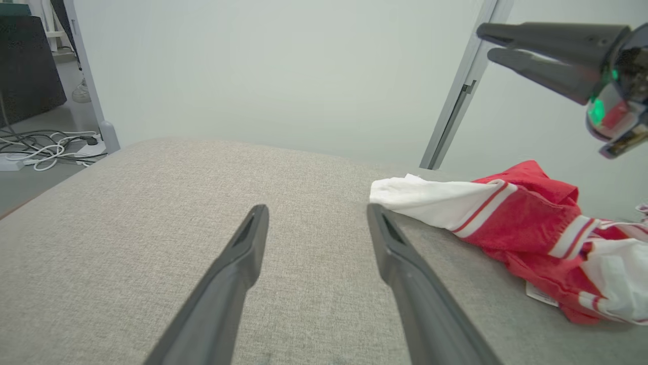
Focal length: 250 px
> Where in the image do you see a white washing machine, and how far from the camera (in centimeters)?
This photo doesn't show any white washing machine.
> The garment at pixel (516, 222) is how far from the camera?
~23 centimetres.
